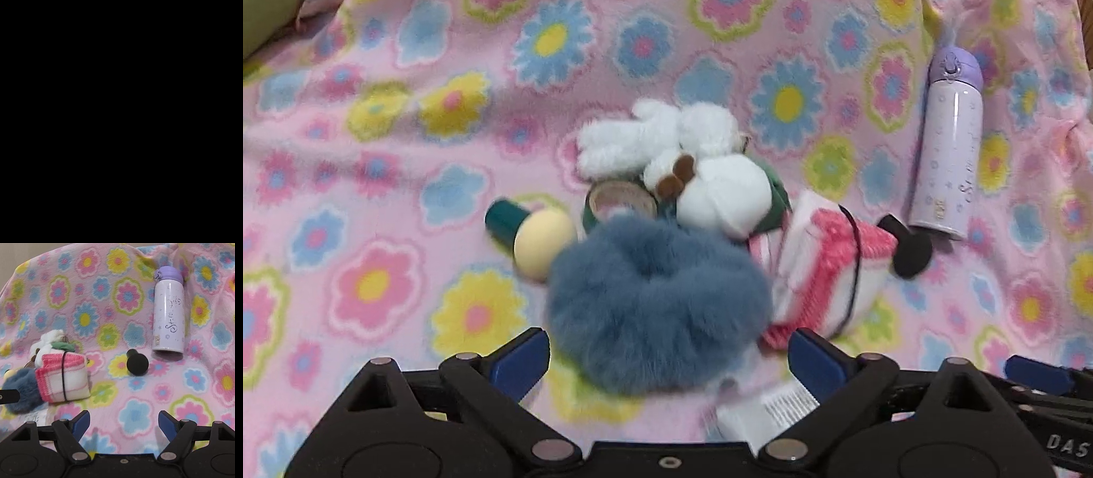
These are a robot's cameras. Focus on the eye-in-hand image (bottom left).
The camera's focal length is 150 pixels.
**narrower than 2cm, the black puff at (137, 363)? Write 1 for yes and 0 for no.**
0

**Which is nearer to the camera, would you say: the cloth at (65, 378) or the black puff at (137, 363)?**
Pretty sure it's the cloth.

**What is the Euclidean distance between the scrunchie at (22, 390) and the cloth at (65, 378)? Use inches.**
About 3.1in.

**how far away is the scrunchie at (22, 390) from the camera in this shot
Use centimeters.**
Roughly 19.9cm.

